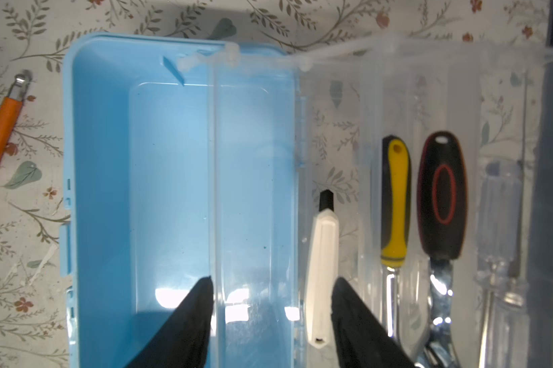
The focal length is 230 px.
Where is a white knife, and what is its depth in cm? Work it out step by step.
Position in the image: (322, 271)
Opposite edges: (307, 267), (337, 270)
Apparent size = √((337 - 307)² + (270 - 267)²) = 30 px
Physical size ≈ 2.2 cm
Depth = focal length · physical size / apparent size = 230 · 2.2 / 30 = 16.9 cm
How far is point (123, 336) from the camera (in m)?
0.203
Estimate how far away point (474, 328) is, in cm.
13.7
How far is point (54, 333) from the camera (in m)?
0.217
